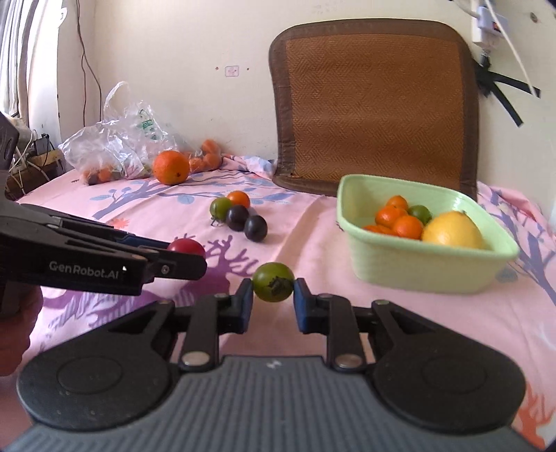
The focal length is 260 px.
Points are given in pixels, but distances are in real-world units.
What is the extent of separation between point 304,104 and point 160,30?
0.45 meters

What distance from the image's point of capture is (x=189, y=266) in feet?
0.50

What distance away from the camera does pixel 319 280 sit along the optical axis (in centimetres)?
20.8

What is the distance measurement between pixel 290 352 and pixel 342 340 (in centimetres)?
9.4

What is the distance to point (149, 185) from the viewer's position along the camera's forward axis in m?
0.44

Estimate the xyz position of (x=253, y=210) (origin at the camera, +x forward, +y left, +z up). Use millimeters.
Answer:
(334, 23, 17)

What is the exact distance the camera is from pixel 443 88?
0.33 meters

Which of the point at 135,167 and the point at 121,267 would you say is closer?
the point at 121,267

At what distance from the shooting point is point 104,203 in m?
0.36

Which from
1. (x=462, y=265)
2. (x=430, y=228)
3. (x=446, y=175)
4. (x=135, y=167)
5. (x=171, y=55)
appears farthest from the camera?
(x=171, y=55)

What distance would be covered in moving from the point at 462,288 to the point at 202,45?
0.64 meters

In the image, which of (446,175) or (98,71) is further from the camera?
(98,71)

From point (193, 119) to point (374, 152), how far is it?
414 millimetres

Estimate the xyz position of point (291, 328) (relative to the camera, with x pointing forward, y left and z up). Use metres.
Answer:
(0.164, -0.013, -0.071)

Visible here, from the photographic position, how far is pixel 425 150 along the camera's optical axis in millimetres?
383

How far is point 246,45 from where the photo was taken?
17.49 inches

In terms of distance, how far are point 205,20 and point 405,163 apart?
0.53 metres

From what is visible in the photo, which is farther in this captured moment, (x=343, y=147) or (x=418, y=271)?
(x=343, y=147)

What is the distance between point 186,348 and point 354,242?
0.15 meters

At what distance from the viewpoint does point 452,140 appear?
35.4 centimetres

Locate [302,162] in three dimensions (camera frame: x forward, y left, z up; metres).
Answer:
(0.498, -0.060, 0.118)

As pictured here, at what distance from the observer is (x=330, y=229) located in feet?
0.93

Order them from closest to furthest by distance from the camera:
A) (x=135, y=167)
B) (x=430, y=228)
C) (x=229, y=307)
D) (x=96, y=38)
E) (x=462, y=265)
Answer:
(x=229, y=307) → (x=462, y=265) → (x=430, y=228) → (x=135, y=167) → (x=96, y=38)
